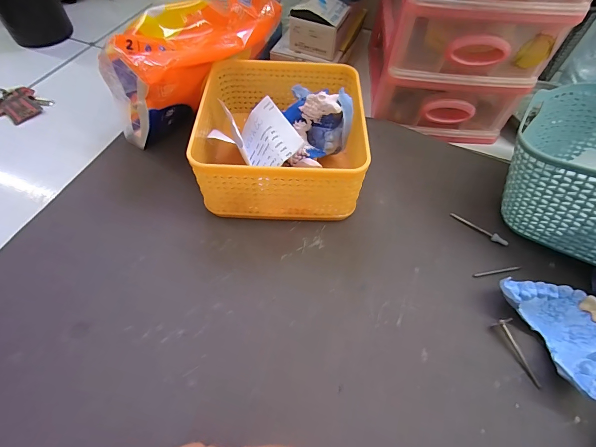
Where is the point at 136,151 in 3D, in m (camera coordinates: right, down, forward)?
(-0.153, -0.068, 0.300)

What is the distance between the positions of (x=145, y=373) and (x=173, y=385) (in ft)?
0.069

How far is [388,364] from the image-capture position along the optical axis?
21.1cm

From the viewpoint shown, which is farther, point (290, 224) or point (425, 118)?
point (425, 118)

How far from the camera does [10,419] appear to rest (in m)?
0.185

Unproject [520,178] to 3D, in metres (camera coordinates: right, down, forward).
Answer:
(0.160, -0.033, 0.227)

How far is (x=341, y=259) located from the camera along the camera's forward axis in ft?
0.815

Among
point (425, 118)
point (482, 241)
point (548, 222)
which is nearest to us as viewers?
point (548, 222)

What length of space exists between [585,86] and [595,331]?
0.187 meters

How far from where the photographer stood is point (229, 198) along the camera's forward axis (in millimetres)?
244

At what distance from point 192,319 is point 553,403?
242 mm

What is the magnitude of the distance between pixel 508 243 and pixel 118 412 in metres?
0.305

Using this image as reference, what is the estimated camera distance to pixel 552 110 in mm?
265

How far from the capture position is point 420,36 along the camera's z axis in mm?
299

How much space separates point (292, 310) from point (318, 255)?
49 millimetres

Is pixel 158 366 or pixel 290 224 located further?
pixel 290 224

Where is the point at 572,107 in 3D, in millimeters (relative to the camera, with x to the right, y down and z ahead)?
(226, -96, 260)

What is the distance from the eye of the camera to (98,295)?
22.8cm

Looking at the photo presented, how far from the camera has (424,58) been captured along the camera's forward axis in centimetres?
30.6

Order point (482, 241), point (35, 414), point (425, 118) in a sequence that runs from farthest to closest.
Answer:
point (425, 118), point (482, 241), point (35, 414)

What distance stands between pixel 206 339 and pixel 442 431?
159 mm

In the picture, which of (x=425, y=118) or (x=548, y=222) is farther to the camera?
(x=425, y=118)

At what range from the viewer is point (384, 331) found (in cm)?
22.0
